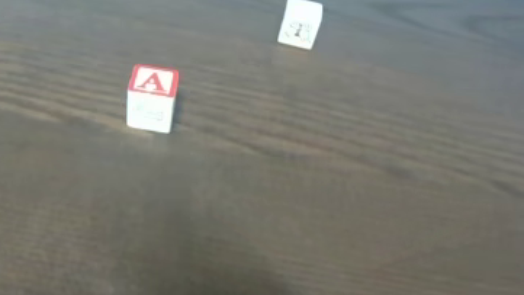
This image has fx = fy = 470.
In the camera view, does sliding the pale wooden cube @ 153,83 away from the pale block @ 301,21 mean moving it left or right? left
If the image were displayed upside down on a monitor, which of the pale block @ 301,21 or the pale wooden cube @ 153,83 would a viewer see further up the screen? the pale wooden cube
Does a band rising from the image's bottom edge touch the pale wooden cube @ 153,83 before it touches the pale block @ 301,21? yes
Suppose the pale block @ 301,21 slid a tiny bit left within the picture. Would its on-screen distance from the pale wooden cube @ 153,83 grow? no
